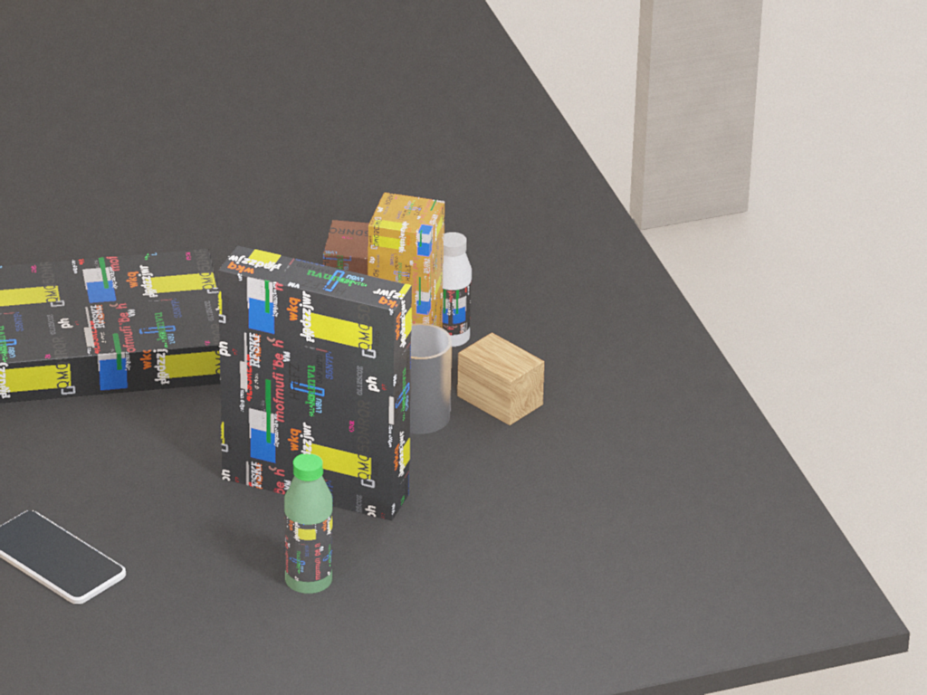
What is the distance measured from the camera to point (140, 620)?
4152 mm

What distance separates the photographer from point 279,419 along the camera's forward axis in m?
4.28

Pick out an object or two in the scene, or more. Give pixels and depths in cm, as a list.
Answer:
- bottle (456, 289): 452.0 cm

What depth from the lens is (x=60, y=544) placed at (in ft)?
13.91

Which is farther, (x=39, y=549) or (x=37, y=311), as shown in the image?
(x=37, y=311)

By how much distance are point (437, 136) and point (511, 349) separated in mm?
549

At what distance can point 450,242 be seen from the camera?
4501mm

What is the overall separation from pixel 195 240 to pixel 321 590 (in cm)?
67.8

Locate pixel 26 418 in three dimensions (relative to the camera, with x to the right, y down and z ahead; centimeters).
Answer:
(-48.5, 7.9, 443.6)

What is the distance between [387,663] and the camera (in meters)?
4.10

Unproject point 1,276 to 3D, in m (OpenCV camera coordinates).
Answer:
(-0.528, -0.081, 4.565)

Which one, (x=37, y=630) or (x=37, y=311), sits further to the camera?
(x=37, y=311)

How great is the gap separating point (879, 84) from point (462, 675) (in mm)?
2857

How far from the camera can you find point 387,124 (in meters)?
4.95

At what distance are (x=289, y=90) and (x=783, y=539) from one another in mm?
1059

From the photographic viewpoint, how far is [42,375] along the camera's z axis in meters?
4.45

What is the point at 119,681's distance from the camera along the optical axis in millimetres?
4071

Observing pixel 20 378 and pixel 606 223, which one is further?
pixel 606 223
